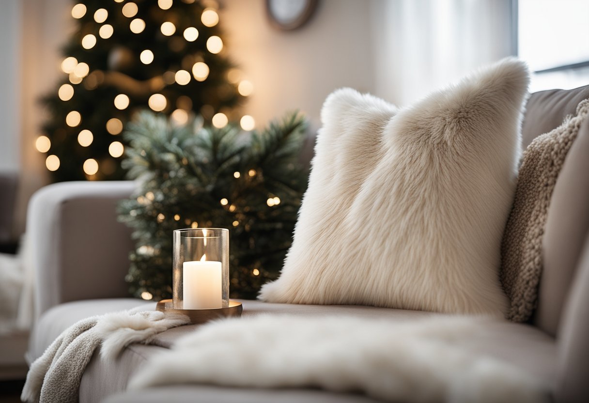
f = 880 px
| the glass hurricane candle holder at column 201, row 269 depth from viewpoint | 161.0 centimeters |
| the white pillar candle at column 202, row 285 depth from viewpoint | 160.3 centimeters |
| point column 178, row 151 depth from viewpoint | 202.6 centimeters |
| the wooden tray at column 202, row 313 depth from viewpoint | 157.7 centimeters |
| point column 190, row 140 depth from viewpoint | 211.4 centimeters |
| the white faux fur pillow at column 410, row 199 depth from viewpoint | 160.9 centimeters |
